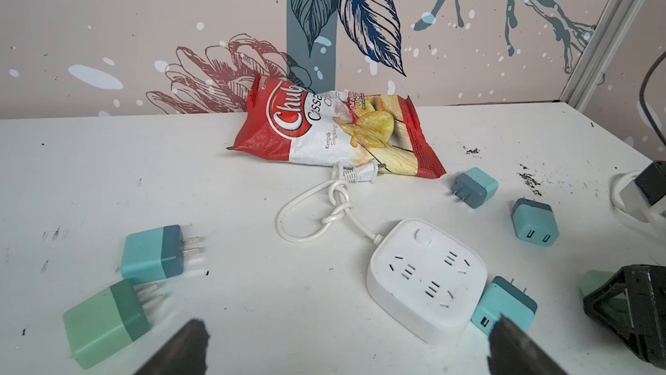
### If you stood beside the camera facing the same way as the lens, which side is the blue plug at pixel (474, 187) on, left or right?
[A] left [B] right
B

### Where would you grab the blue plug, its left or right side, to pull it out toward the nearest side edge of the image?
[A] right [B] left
A

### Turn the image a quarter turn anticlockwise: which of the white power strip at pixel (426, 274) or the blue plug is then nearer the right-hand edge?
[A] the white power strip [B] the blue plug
A

